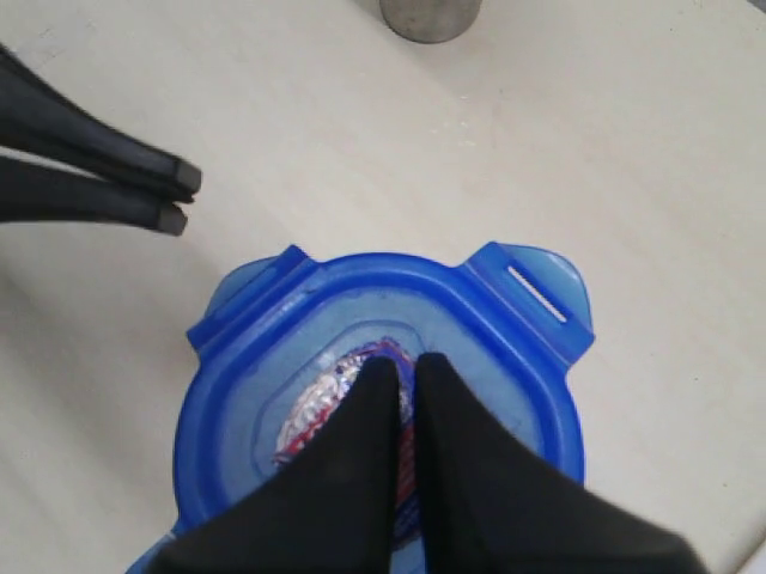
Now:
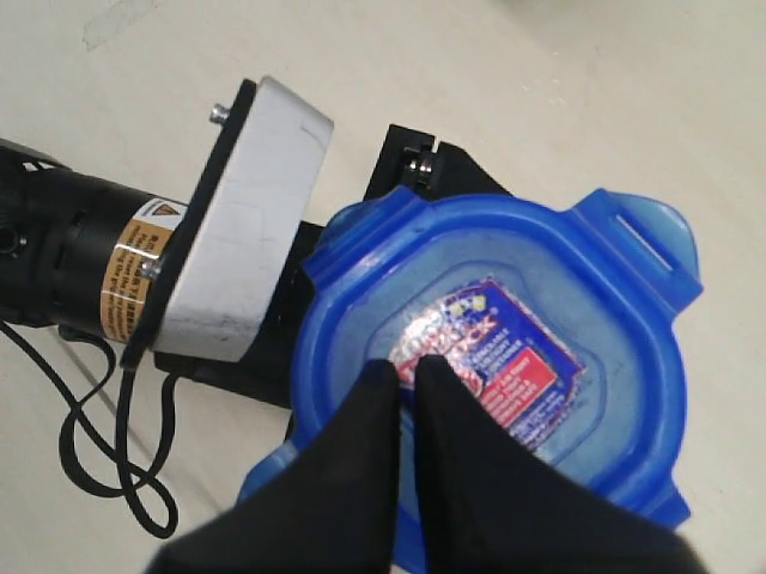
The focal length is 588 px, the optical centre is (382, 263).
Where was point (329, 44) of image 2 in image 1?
[239, 88]
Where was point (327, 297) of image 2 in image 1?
[213, 368]
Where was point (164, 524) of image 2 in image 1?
out of view
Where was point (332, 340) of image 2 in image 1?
[219, 415]
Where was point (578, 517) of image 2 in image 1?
on the gripper
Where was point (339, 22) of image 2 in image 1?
[248, 65]
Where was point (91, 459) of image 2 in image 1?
out of view
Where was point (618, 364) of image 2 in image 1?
[516, 421]
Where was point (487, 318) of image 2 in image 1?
hidden
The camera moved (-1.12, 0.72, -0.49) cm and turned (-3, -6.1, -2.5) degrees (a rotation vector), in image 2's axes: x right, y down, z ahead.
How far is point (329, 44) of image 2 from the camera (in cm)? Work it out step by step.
Match in image 1: (239, 88)
Lens distortion: small
Without the rotation = (239, 88) rotated by (3, 6.1, 2.5) degrees = (310, 53)
Disparity in x = 310 − 329 = -19 px
Pixels from centre = 310 − 382 = -72 px
Depth = (focal length × move right − pixels from centre × move ahead) / disparity = (588 × (-1.12) − (-72) × (-0.49)) / (-19) = (-658.56 − 35.28) / (-19) = -693.84 / (-19) = 36.5 cm
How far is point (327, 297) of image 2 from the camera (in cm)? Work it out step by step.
Match in image 1: (213, 368)
Lens distortion: small
Without the rotation = (213, 368) rotated by (3, 6.1, 2.5) degrees = (276, 328)
Disparity in x = 276 − 327 = -51 px
Pixels from centre = 276 − 382 = -106 px
Depth = (focal length × move right − pixels from centre × move ahead) / disparity = (588 × (-1.12) − (-106) × (-0.49)) / (-51) = (-658.56 − 51.94) / (-51) = -710.5 / (-51) = 13.9 cm
